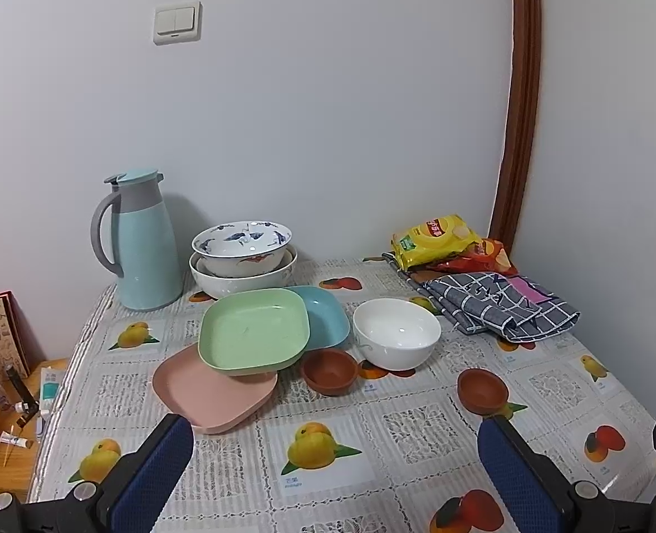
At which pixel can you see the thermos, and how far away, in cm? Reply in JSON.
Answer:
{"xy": [142, 239], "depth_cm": 50.4}

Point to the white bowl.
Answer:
(396,341)

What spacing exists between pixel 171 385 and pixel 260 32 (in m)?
0.624

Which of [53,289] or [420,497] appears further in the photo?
[53,289]

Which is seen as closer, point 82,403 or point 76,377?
point 82,403

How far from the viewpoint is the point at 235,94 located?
581mm

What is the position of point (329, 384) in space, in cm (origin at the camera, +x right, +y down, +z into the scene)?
(0.2, 14.6, 40.8)

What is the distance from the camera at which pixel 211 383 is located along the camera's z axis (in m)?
0.397

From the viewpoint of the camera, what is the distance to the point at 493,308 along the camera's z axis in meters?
0.492

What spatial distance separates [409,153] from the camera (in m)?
0.734

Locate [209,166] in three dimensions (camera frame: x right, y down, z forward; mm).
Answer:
(-230, -201, 624)

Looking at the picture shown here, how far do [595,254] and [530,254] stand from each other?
0.214 meters

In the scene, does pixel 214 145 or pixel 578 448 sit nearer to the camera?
pixel 578 448

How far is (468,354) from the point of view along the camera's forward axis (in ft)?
1.566

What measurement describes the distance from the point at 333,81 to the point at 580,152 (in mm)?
561

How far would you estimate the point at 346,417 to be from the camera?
1.198 feet

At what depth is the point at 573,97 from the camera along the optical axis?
576mm

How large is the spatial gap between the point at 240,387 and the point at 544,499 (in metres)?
0.385

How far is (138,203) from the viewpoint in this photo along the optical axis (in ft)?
1.598
